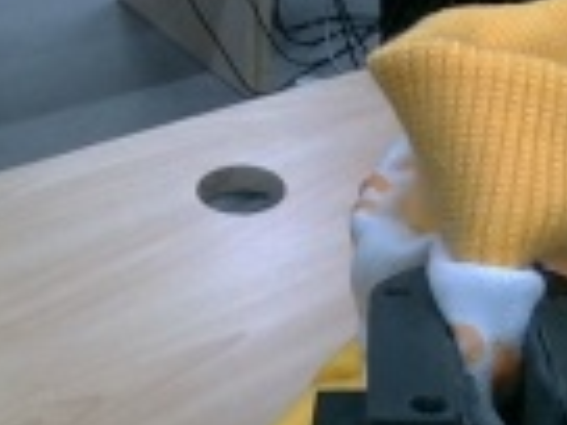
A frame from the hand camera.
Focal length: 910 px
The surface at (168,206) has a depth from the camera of 0.51 metres.
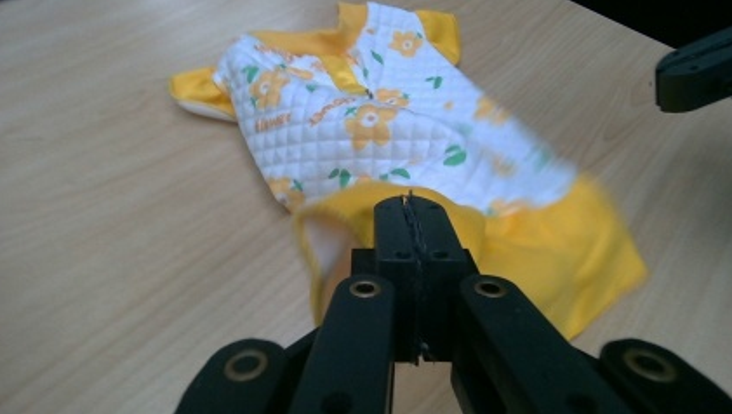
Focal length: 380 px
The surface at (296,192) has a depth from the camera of 0.23 metres.
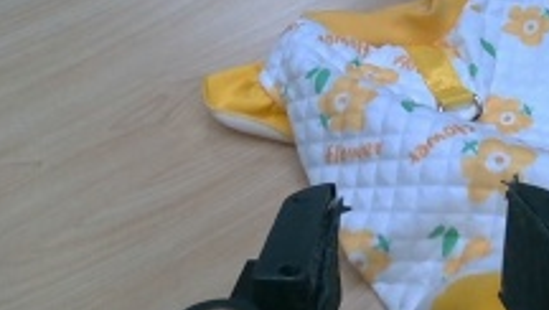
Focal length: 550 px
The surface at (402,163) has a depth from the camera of 0.22 metres.
